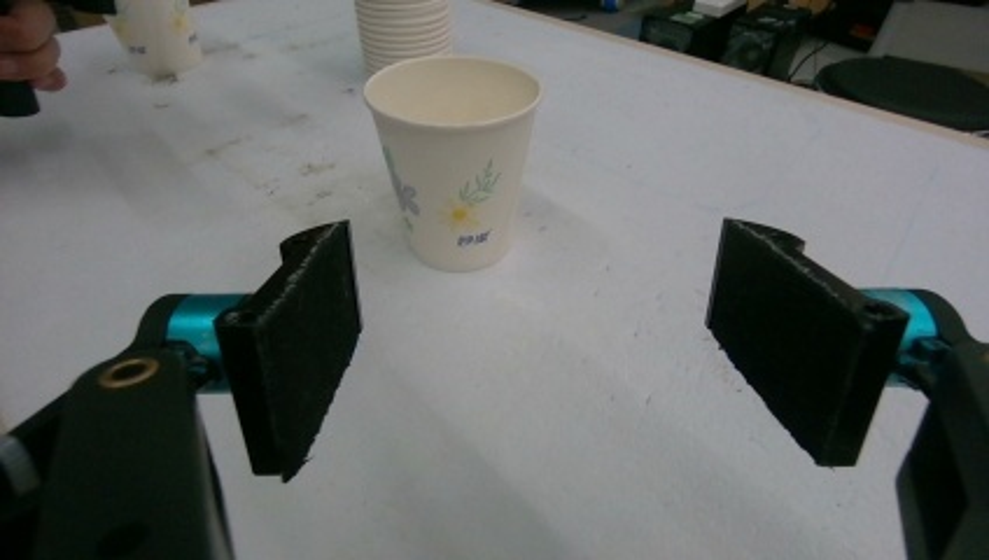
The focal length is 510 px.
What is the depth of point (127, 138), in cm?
33.8
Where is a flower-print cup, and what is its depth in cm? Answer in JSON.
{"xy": [451, 103], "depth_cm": 23.8}
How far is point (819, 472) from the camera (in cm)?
17.2
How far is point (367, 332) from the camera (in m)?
0.217
